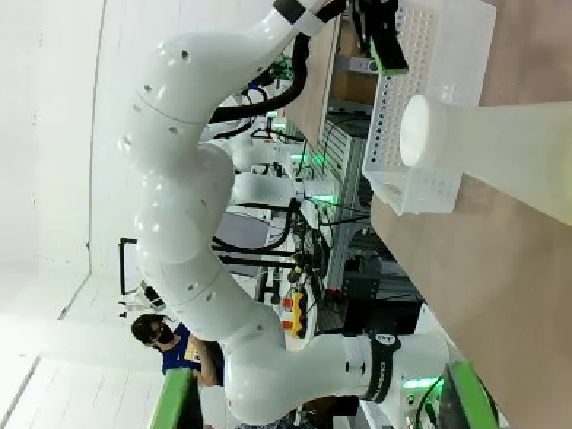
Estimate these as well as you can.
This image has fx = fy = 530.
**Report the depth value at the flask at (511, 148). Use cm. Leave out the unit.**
29.0

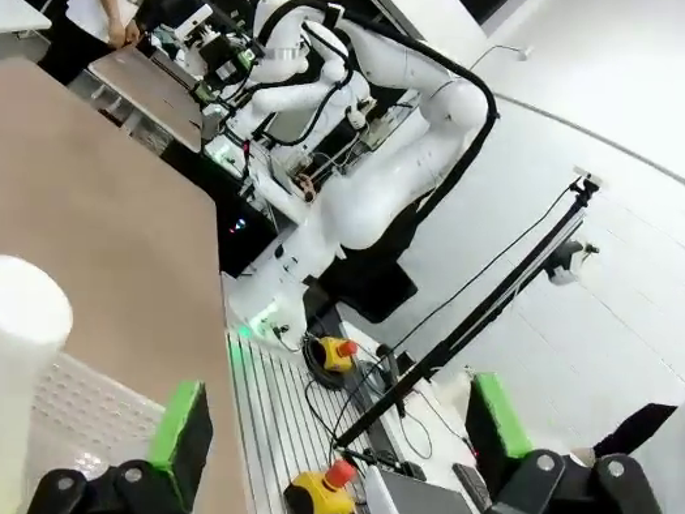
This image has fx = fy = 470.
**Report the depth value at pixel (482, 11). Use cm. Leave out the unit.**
464.0

